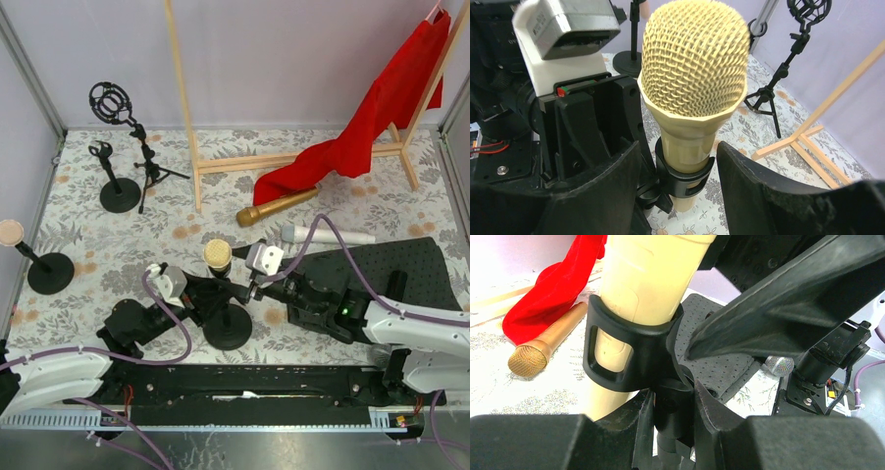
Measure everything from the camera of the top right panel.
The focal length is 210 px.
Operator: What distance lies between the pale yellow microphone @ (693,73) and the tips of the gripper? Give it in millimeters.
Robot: 77 millimeters
